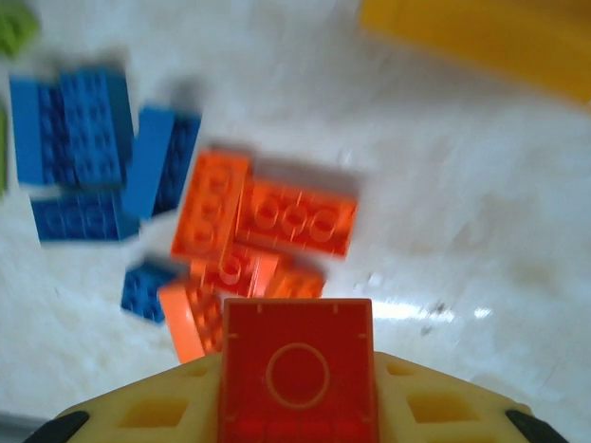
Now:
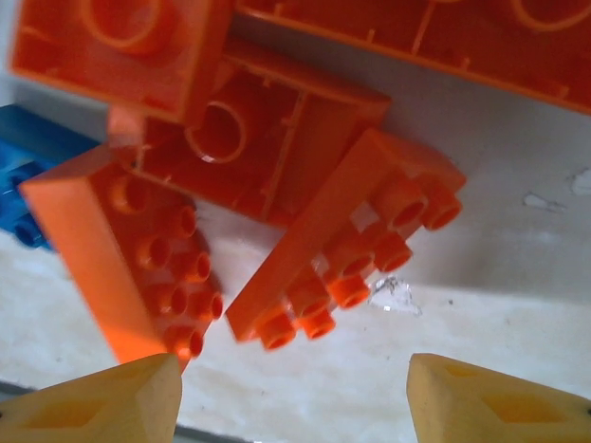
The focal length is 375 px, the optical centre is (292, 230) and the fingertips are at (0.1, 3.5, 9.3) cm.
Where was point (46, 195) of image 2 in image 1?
[166, 294]
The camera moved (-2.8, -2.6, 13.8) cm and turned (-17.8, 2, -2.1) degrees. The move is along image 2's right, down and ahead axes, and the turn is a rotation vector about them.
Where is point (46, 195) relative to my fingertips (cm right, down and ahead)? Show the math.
Match in image 1: (166, 294)
Lens distortion: small
With the camera's turn undone = (166, 294) rotated by (17.8, -2, 2.1) degrees = (151, 172)
Shift in x = 151 - 46 = 105 px
Pixels from centre = 151 - 292 = -141 px
Depth = (focal length * move right - pixels from centre * move ahead) / shift = (375 * (-2.8) - (-141) * 13.8) / 105 = (-1050 - (-1945.8)) / 105 = 895.8 / 105 = 8.5 cm
Right of the camera = (x - centre x) * depth / focal length = (46 - 292) * 8.5 / 375 = -5.6 cm
Down from the camera = (y - centre y) * depth / focal length = (195 - 230) * 8.5 / 375 = -0.8 cm
Offset = (right, down, depth) - fingertips = (-5.6, -0.8, 8.5) - (0.1, 3.5, 9.3) = (-5.7, -4.3, -0.8) cm
Between the fingers? no
